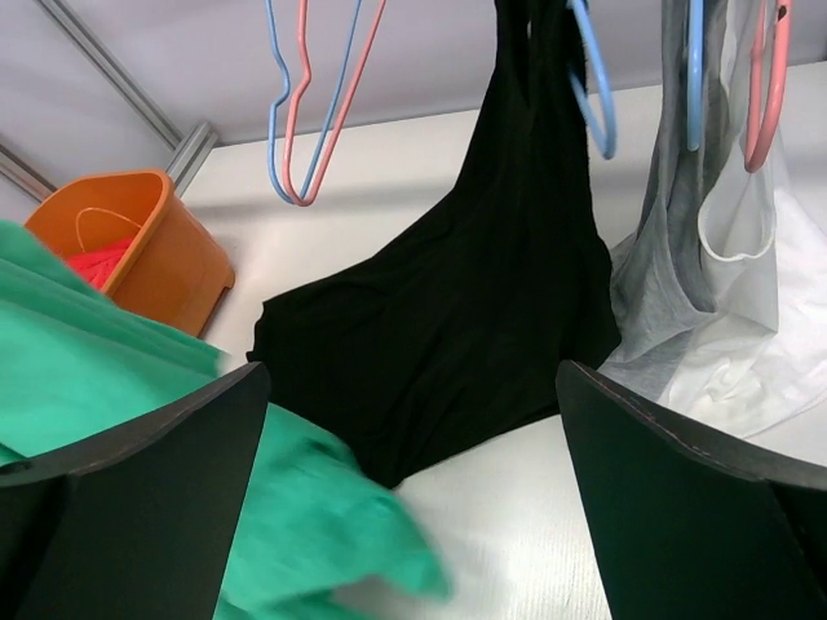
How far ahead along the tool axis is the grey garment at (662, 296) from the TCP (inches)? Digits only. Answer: 5.7
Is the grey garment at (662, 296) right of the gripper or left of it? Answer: right
